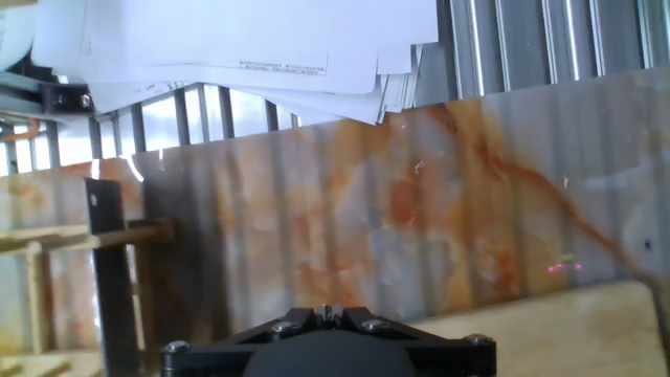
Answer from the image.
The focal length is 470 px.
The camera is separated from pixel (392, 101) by forty centimetres.
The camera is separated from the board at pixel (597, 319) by thirty-eight centimetres.
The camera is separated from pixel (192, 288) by forty-one centimetres.
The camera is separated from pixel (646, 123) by thirty-nine centimetres.
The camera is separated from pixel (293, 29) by forty centimetres.
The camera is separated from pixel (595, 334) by thirty-eight centimetres.
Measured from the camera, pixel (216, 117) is forty-one centimetres away.
